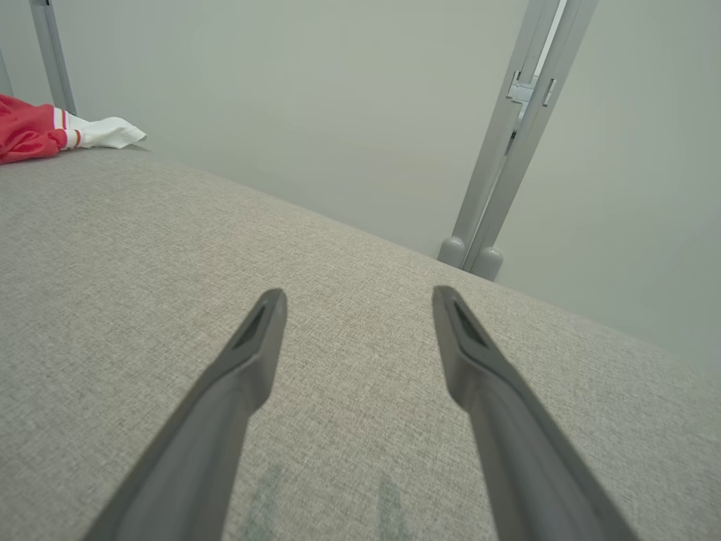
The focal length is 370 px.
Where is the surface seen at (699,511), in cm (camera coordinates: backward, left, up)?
(-16.5, -15.5, -11.0)

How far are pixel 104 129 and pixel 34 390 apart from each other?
375 millimetres

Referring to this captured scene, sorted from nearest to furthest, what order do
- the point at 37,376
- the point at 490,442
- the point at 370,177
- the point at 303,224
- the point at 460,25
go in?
the point at 490,442, the point at 37,376, the point at 303,224, the point at 460,25, the point at 370,177

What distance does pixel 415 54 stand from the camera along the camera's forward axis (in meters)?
0.495

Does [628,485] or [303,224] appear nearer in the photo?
[628,485]

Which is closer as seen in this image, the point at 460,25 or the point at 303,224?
the point at 303,224

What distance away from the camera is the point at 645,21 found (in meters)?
0.401

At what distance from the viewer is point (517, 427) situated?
0.227 feet

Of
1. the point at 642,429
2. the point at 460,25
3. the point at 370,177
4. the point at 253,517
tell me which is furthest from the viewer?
the point at 370,177

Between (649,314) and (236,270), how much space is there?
0.593m

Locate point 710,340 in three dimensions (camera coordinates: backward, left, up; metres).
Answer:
(-0.532, -0.504, -0.101)

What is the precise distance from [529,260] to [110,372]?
0.569 m

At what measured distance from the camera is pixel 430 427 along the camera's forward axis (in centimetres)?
17.5

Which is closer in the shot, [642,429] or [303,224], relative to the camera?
[642,429]

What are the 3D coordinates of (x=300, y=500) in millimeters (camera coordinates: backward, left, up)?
(-140, 23, -90)

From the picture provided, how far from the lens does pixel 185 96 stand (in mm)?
659

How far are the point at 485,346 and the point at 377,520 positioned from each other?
97 mm

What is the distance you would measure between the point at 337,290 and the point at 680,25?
47.9 centimetres

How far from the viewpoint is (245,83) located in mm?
604

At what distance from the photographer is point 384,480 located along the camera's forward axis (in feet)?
0.498

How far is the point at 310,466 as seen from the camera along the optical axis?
0.151 metres

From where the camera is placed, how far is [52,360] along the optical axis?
17.0cm

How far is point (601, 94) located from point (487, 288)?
33.5 cm
